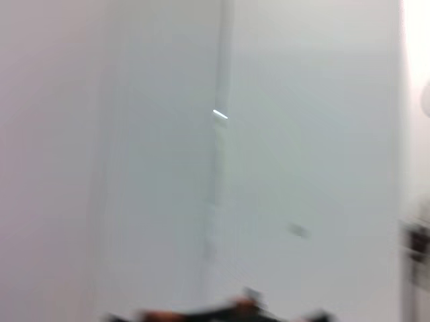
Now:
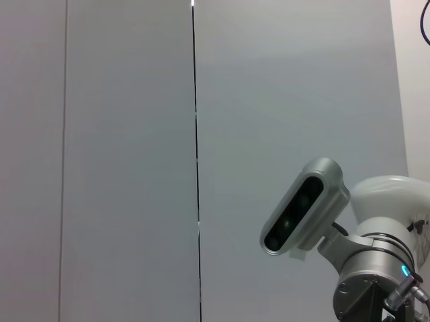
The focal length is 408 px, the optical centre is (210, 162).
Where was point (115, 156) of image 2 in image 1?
[164, 127]
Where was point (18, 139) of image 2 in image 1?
[92, 101]
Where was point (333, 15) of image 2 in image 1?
[372, 26]
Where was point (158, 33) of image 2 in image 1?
[213, 28]
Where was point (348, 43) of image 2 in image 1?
[381, 53]
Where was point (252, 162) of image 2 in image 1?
[281, 150]
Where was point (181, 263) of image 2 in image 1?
[208, 227]
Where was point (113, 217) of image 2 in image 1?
[155, 176]
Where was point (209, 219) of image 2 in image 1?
[237, 194]
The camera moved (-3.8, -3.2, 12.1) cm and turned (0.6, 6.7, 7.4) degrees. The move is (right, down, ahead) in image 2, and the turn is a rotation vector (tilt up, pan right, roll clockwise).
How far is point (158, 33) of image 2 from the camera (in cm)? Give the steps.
In image 1: (213, 28)
Lens distortion: small
Corrected for the turn = (213, 28) rotated by (-0.6, -6.7, -7.4) degrees = (148, 35)
Parallax in x = 148 - 158 = -10 px
Pixels from centre = 148 - 210 = -62 px
Depth = (focal length * move right - pixels from centre * move ahead) / parallax = (408 * (-3.8) - (-62) * 12.1) / (-10) = (-1550.4 - (-750.2)) / (-10) = -800.2 / (-10) = 80.0 cm
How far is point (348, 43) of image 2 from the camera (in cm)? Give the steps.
In image 1: (381, 53)
Lens distortion: small
Corrected for the turn = (381, 53) rotated by (-0.6, -6.7, -7.4) degrees = (313, 44)
Parallax in x = 313 - 348 = -35 px
Pixels from centre = 313 - 210 = 103 px
Depth = (focal length * move right - pixels from centre * move ahead) / parallax = (408 * (-3.8) - 103 * 12.1) / (-35) = (-1550.4 - 1246.3) / (-35) = -2796.7 / (-35) = 79.9 cm
